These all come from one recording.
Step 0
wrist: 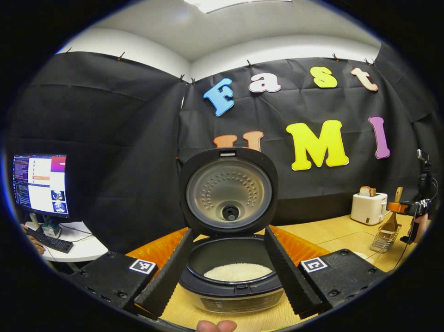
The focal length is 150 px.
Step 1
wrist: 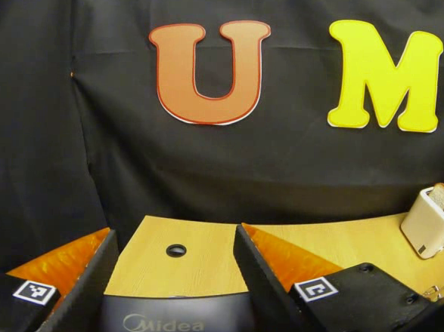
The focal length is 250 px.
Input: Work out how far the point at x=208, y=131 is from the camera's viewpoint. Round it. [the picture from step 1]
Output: Roughly 60 centimeters
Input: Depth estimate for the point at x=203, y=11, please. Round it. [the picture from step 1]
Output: Roughly 48 centimeters
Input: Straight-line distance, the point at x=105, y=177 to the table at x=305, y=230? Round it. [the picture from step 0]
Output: Roughly 108 centimeters
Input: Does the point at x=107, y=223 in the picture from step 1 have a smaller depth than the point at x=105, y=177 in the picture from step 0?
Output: Nope
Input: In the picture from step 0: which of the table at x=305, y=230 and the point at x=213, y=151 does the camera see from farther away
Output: The table at x=305, y=230
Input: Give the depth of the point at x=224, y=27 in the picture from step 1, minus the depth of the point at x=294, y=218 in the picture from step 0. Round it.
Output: -20 centimeters
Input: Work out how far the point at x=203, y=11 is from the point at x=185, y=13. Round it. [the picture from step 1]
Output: Roughly 5 centimeters
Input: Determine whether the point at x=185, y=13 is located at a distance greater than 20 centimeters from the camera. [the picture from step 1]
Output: Yep
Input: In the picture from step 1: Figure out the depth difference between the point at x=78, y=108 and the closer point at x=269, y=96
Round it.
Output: Roughly 10 centimeters
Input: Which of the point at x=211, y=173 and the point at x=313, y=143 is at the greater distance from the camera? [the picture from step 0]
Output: The point at x=313, y=143
